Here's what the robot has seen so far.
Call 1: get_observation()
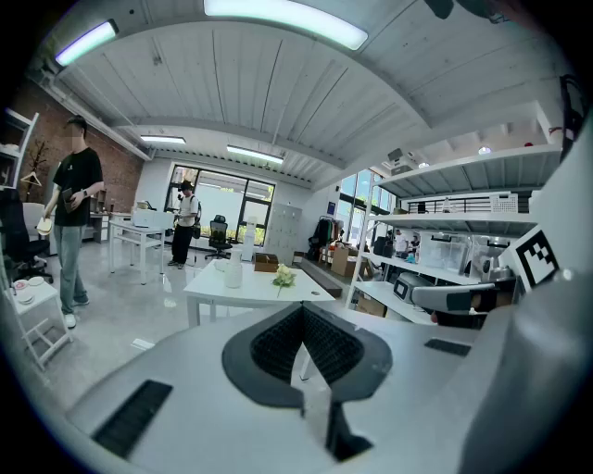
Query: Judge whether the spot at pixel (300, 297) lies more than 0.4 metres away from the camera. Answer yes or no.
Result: yes
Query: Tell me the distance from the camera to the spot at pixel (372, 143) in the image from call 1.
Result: about 2.03 metres
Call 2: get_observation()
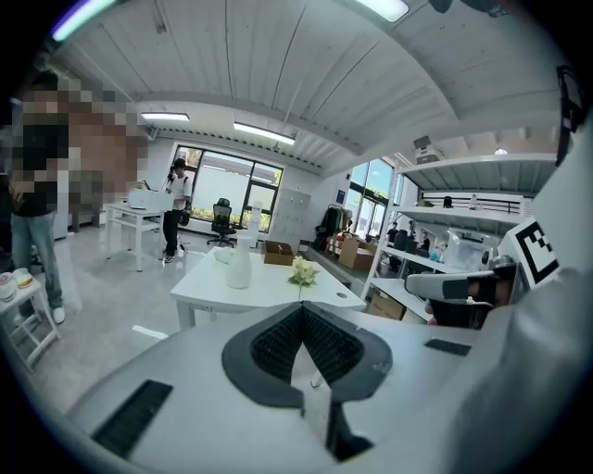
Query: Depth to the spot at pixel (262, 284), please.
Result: about 0.57 metres
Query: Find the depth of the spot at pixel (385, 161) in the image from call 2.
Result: about 5.31 metres
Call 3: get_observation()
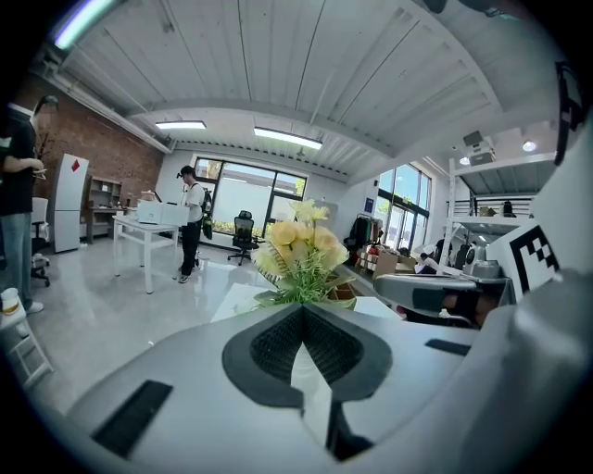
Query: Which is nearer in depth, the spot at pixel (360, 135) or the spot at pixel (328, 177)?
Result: the spot at pixel (360, 135)
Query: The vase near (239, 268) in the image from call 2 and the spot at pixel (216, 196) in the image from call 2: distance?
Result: about 4.11 metres
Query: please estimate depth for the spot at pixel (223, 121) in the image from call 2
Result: about 2.42 metres
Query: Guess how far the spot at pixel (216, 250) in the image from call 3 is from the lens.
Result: about 3.18 metres
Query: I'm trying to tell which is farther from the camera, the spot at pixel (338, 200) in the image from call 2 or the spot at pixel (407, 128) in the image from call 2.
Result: the spot at pixel (338, 200) in the image from call 2
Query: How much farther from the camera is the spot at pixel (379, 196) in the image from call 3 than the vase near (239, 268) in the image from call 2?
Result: 3.89 metres
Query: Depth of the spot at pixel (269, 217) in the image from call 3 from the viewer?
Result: about 3.92 metres
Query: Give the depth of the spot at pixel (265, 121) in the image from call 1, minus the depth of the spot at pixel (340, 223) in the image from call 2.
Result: -2.24 metres
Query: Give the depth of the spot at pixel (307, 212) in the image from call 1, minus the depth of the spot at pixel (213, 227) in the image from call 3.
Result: 0.99 metres
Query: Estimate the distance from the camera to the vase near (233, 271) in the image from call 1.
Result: about 0.66 metres
